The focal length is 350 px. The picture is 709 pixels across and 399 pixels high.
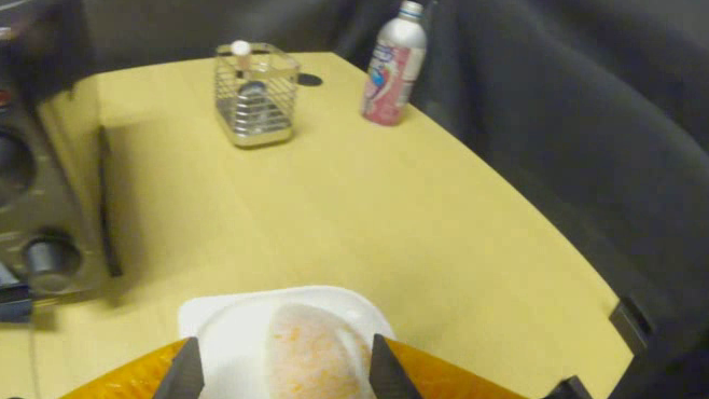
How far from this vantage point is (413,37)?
0.405 metres

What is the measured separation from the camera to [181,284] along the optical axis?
0.733 ft

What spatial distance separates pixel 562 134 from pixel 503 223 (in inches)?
16.74

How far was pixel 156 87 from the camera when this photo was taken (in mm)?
450

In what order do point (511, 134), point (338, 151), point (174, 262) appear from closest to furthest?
1. point (174, 262)
2. point (338, 151)
3. point (511, 134)

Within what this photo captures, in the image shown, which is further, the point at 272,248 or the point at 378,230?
the point at 378,230

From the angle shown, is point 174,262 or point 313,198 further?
point 313,198

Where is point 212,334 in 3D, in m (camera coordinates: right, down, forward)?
(-0.087, 0.099, 0.195)

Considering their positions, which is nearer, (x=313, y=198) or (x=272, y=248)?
(x=272, y=248)

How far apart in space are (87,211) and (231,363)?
0.441 ft

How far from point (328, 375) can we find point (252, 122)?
306 mm

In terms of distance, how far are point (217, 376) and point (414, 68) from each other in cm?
44.9

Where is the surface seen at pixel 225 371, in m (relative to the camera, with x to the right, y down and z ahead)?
(-0.074, 0.120, 0.179)

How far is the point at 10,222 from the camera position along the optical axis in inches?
4.33

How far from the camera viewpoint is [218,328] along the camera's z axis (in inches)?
7.85

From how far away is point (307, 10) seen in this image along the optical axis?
1.982ft

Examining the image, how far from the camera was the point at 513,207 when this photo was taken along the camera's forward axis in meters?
0.441

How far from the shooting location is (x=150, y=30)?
1.538 ft

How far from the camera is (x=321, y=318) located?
18.8cm

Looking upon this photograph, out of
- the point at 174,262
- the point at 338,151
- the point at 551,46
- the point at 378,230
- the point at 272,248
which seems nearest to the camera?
the point at 174,262

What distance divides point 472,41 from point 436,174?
20.39 inches

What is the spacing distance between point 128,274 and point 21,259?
92 millimetres

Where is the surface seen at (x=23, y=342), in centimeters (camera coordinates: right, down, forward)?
(-21.4, 11.1, 13.5)
